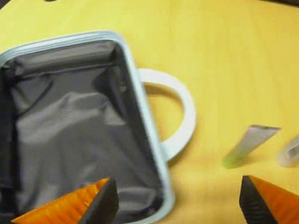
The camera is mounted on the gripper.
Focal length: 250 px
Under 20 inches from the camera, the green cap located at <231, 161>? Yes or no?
Yes.
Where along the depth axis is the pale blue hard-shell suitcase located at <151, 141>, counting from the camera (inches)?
11.0 inches.
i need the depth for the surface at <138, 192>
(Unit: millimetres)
291 millimetres.
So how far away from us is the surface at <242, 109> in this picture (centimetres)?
38.6 centimetres.
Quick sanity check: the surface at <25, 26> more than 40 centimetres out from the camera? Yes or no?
Yes.
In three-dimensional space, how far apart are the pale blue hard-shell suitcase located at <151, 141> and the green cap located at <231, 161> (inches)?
4.7 inches.
